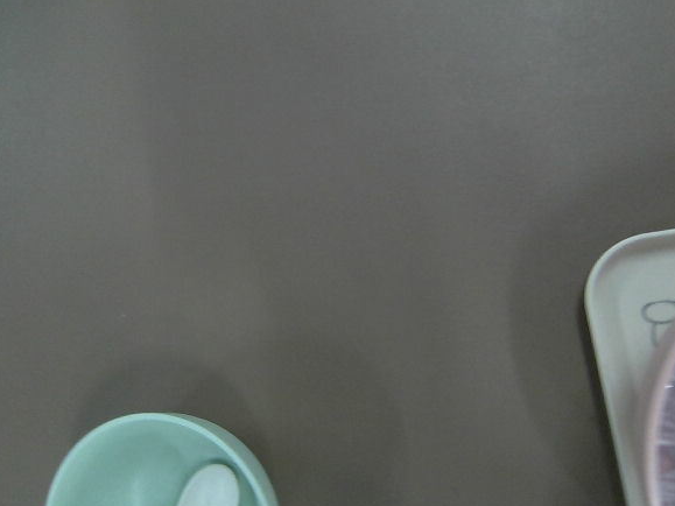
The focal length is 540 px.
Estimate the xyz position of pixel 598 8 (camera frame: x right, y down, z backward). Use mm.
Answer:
(145, -136, -301)

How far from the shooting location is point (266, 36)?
0.34m

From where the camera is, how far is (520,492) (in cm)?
29.2

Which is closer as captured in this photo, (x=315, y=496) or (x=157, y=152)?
(x=315, y=496)

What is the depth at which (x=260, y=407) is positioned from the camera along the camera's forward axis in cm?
32.6

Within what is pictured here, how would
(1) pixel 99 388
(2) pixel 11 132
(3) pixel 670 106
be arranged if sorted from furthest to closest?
(2) pixel 11 132, (1) pixel 99 388, (3) pixel 670 106

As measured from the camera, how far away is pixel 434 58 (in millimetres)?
318

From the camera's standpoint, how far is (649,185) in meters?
0.29

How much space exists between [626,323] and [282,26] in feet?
0.86

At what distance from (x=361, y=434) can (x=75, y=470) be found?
15.9cm

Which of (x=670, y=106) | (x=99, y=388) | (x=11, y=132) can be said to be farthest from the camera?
(x=11, y=132)

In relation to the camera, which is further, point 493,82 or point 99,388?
point 99,388

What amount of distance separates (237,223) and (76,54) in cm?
17.0

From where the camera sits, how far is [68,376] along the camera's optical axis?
0.35m

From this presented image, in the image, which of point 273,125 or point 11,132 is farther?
point 11,132

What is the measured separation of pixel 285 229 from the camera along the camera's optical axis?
0.33 metres

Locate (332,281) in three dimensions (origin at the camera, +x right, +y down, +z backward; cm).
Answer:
(-0.3, 1.7, -32.2)

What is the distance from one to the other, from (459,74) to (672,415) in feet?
0.67

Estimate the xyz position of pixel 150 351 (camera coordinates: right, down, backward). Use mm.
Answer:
(-119, 63, -343)

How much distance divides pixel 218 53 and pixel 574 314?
0.27 meters

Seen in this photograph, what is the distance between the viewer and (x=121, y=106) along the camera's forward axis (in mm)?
359

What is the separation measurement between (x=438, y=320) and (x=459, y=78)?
0.460ft

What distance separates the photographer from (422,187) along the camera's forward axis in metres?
0.32
